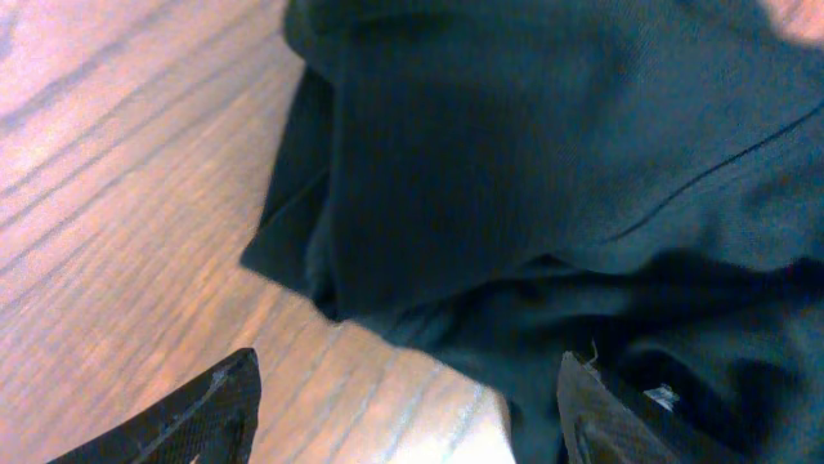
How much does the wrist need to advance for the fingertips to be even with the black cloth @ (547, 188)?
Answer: approx. 7.0 cm
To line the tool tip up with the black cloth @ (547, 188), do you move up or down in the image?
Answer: up
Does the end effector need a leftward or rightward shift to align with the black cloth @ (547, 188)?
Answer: right
